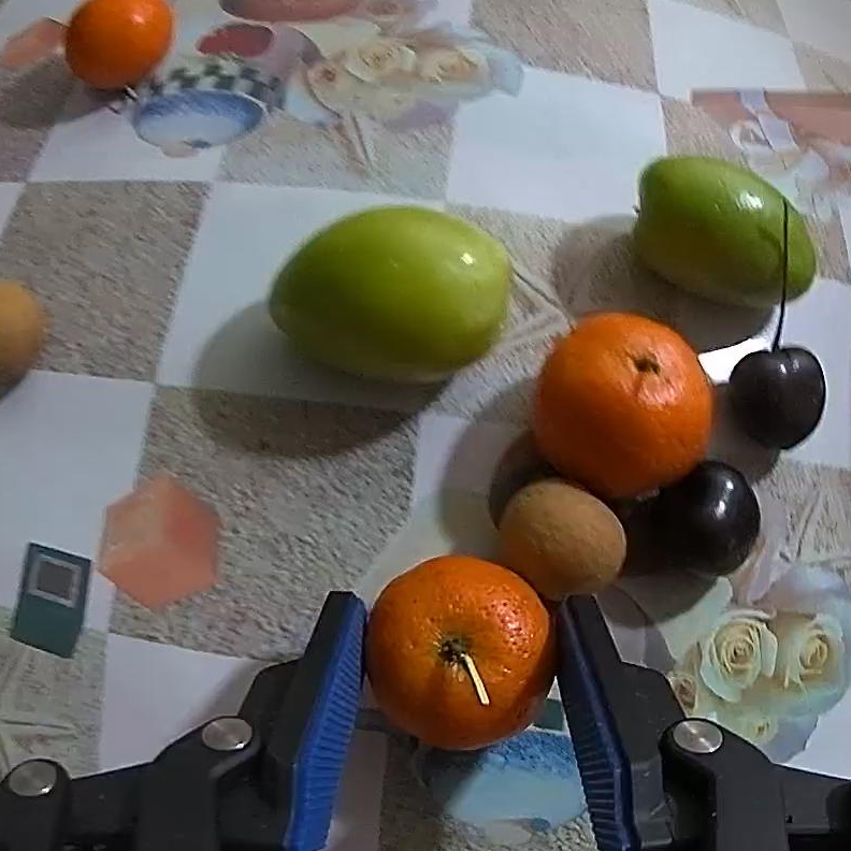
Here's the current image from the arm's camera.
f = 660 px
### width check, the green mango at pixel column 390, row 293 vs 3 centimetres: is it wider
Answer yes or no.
Yes.

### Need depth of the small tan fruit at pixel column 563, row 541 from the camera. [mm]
127 millimetres.

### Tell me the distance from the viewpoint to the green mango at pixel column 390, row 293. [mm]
127 millimetres.

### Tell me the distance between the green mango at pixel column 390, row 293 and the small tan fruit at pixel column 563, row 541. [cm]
5.9 centimetres.

